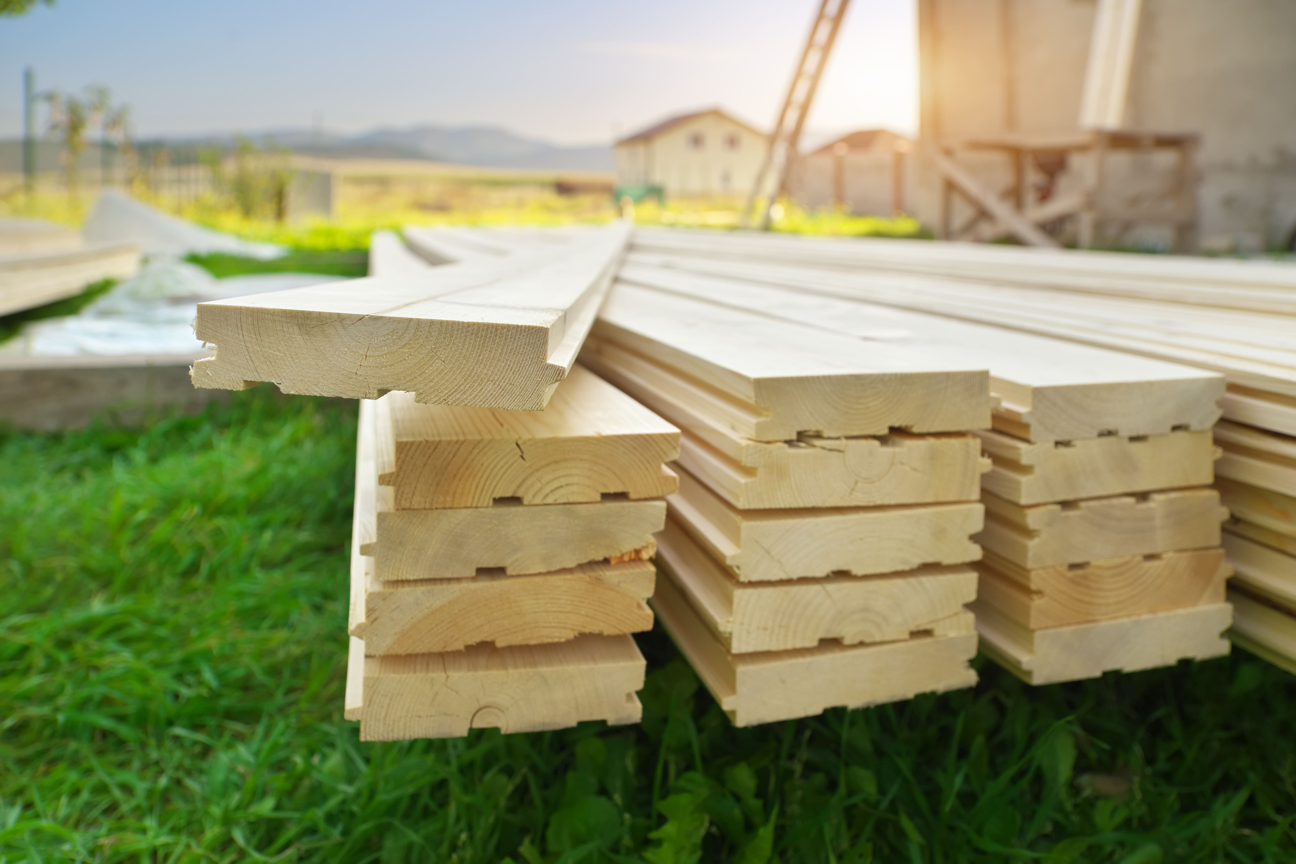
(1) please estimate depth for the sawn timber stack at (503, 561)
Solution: It's about 27 inches away.
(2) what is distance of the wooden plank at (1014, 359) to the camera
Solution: About 30 inches.
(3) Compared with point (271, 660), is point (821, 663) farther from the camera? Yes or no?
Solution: No
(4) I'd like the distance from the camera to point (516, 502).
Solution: Around 27 inches.
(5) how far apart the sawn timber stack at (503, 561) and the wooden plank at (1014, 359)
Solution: The distance is about 14 inches.
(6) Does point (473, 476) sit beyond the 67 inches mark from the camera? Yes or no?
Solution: No
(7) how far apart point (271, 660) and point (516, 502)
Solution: About 13 inches.
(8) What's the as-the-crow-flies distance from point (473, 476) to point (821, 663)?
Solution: They're about 9 inches apart.
